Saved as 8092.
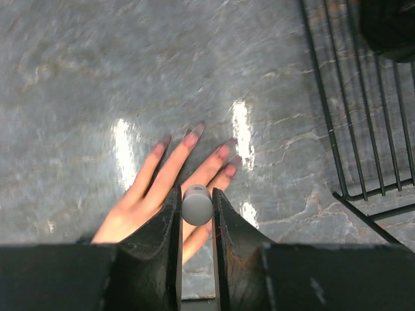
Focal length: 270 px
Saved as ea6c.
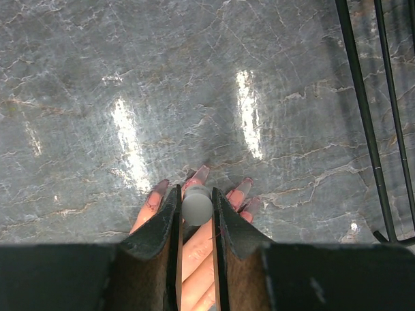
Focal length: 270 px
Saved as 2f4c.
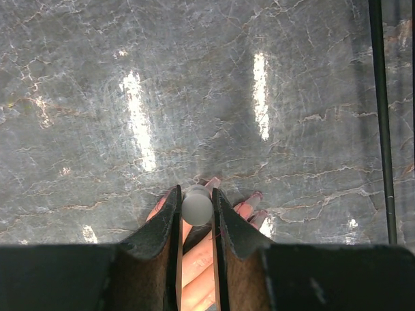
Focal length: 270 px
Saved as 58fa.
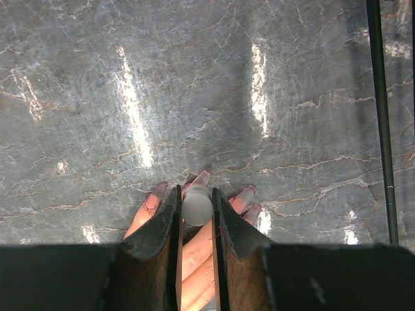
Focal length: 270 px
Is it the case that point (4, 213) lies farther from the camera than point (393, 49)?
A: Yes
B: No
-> A
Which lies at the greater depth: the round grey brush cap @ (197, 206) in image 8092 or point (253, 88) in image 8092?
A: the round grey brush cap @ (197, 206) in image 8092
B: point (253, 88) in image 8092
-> B
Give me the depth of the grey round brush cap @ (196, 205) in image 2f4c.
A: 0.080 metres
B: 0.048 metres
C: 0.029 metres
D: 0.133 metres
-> D
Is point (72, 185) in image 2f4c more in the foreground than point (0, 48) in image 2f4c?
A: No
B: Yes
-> A
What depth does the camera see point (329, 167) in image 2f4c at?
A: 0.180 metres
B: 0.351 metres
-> A
